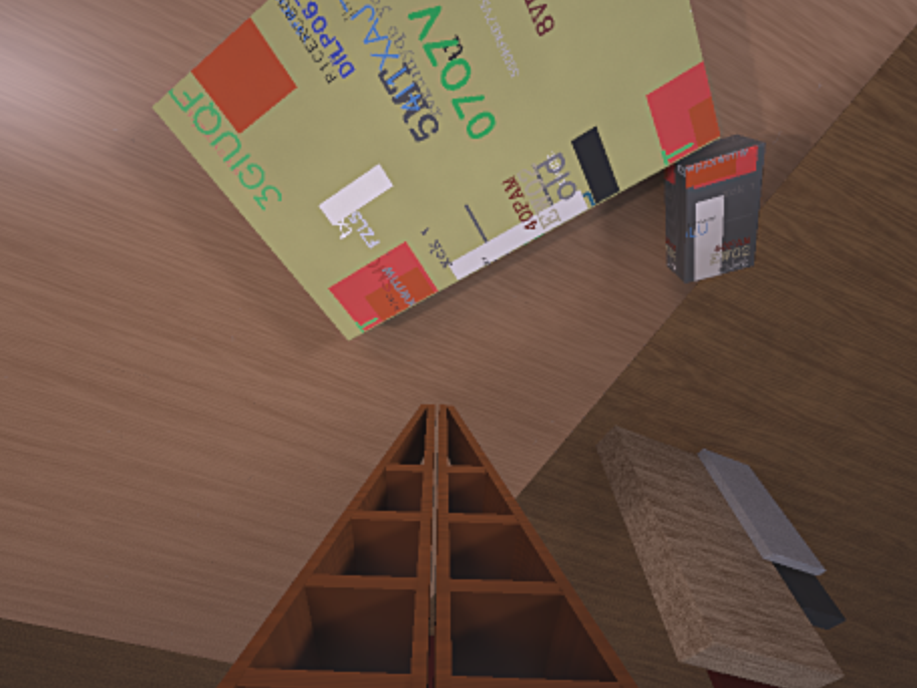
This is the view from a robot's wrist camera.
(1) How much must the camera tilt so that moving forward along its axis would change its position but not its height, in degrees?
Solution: 57°
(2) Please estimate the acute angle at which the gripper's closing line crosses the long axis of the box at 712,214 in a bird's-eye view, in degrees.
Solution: 72°
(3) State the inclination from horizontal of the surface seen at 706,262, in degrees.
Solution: 0°
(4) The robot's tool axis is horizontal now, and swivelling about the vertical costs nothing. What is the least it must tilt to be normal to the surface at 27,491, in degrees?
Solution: 90°
